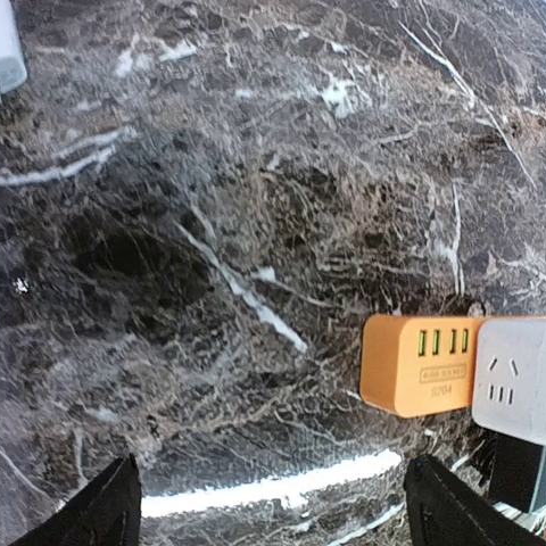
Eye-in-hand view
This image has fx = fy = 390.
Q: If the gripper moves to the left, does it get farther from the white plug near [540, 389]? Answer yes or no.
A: yes
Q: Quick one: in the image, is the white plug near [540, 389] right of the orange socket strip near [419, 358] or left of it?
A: right
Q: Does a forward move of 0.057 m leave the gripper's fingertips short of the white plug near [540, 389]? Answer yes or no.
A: no
